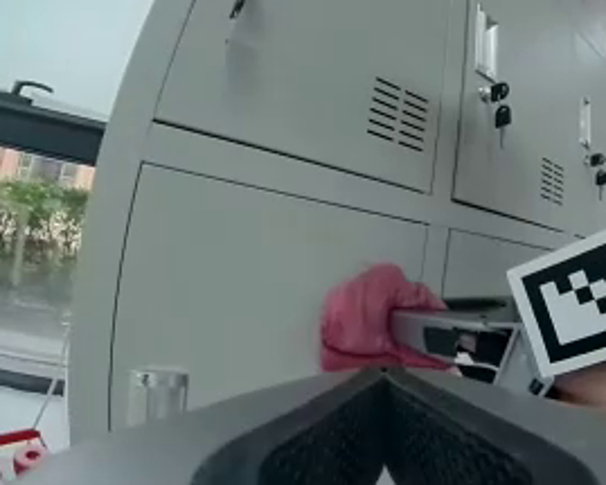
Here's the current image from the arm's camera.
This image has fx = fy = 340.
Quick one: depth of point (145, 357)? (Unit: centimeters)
24.8 cm
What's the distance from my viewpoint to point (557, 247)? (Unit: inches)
16.6 in
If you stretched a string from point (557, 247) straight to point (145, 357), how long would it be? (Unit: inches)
21.0 in
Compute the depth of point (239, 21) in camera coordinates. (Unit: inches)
9.9 in
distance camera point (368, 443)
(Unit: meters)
0.097 m
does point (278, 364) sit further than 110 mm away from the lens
yep
